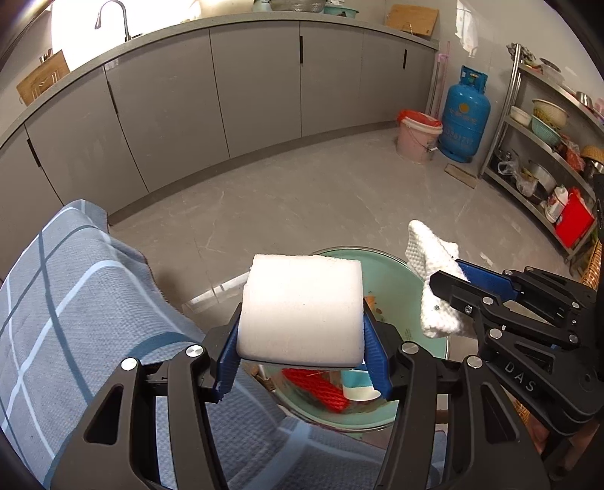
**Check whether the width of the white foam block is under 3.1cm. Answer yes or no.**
no

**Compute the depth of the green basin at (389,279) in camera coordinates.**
29.7cm

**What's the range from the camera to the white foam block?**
10.1cm

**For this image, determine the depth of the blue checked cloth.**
12.7cm

